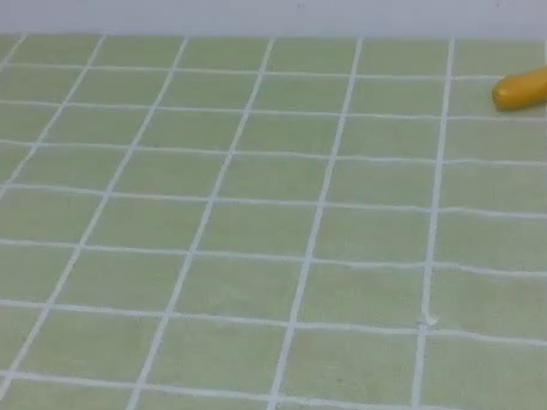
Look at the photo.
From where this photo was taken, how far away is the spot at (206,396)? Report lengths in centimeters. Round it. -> The spot at (206,396) sits about 35 centimeters away.
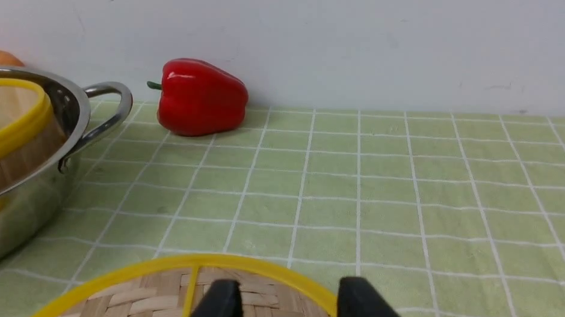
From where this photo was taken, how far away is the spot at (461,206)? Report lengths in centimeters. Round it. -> The spot at (461,206) sits about 43 centimeters away.
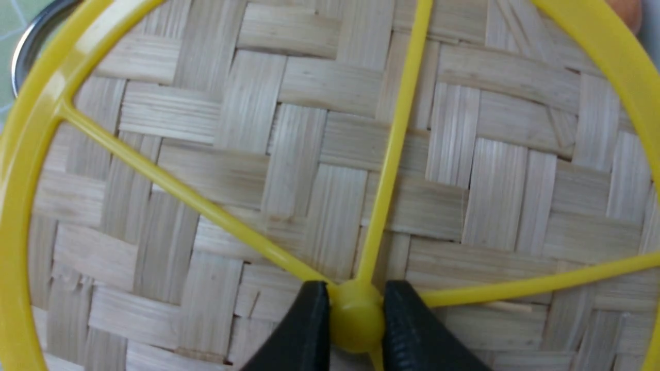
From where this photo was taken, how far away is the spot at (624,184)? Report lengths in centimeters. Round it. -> The spot at (624,184) sits about 13 centimeters away.
